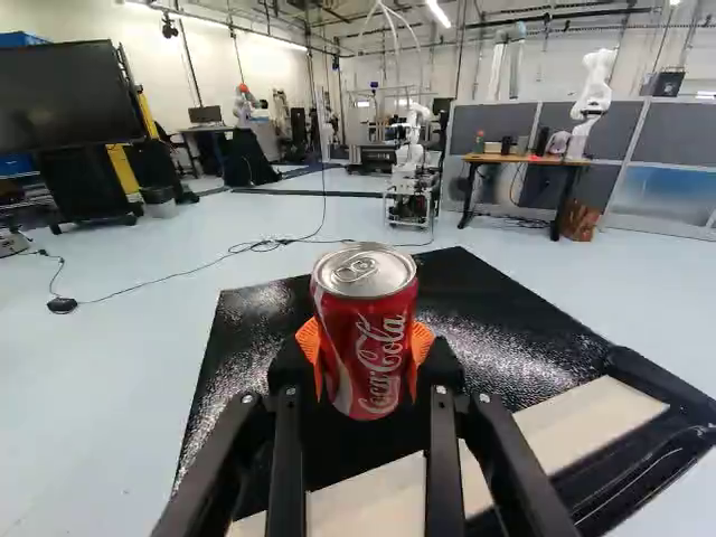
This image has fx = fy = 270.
What is the depth value of the pale strip at x=599, y=418?
Options: 1.1 feet | 0.6 feet | 0.8 feet | 0.4 feet
0.8 feet
Depth-wise, the spot at pixel x=332, y=491 or the spot at pixel x=653, y=195: which comes first?
Options: the spot at pixel x=653, y=195 | the spot at pixel x=332, y=491
the spot at pixel x=332, y=491
For this image, determine the depth of the spot at pixel x=298, y=401.
Options: 0.4 feet | 1.6 feet | 0.8 feet
0.4 feet
Tell me which of the spot at pixel x=200, y=181 and the spot at pixel x=131, y=232 is more distant from the lens.
Options: the spot at pixel x=131, y=232 | the spot at pixel x=200, y=181
the spot at pixel x=200, y=181
I want to know how far the spot at pixel x=134, y=508 is from the camera.
Options: 5.5 feet | 1.3 feet | 2.6 feet
2.6 feet
What's the straight distance from the spot at pixel x=134, y=508 over to the pale strip at x=599, y=418?
Options: 2.9 feet | 2.0 feet | 4.1 feet | 5.8 feet
4.1 feet
Estimate the distance from the camera to the spot at pixel x=64, y=176.
Options: 15.1 feet | 9.3 feet
9.3 feet
From the spot at pixel x=332, y=491, how far is the spot at pixel x=64, y=176?
Options: 14.5 feet | 28.4 feet
14.5 feet
